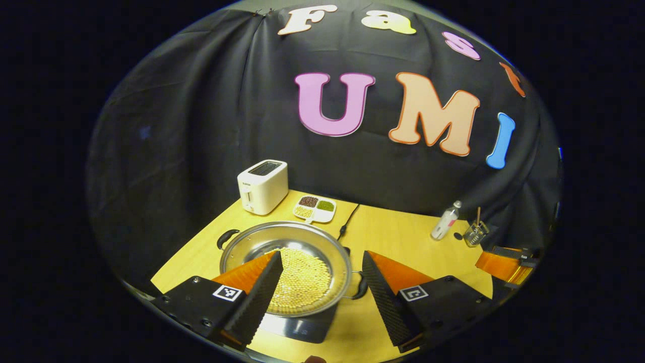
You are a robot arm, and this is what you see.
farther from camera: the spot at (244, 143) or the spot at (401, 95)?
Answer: the spot at (244, 143)
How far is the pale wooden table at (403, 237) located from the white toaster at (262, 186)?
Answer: approx. 554 mm
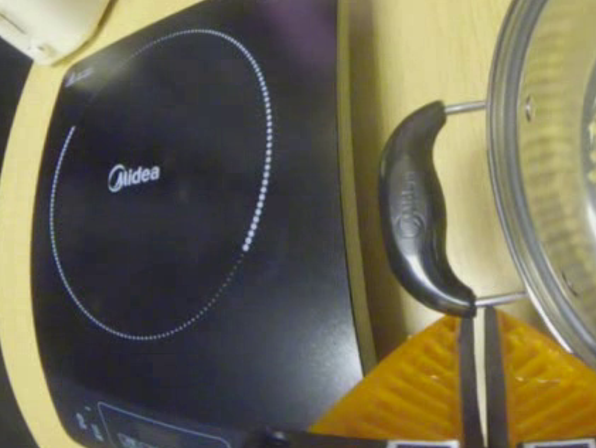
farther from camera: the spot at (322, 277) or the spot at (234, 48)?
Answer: the spot at (234, 48)
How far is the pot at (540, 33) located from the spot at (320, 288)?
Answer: approx. 148 mm
